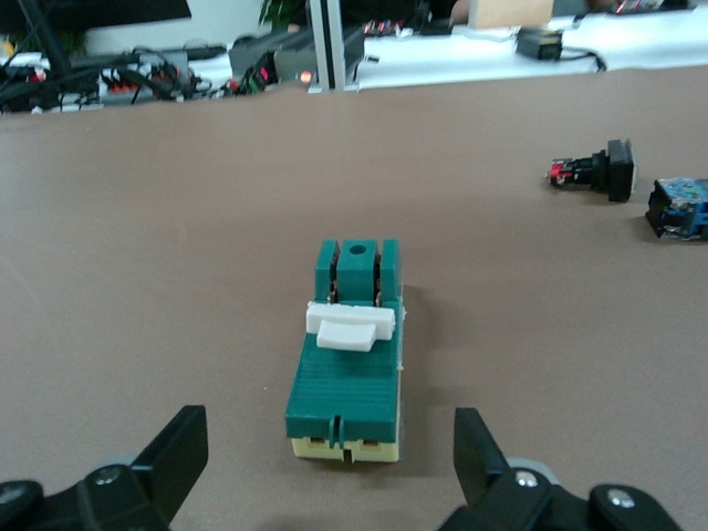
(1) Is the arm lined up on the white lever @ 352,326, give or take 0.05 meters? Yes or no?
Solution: yes
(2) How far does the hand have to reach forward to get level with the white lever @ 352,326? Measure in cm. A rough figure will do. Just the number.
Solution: 2
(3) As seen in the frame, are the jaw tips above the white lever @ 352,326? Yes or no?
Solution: no
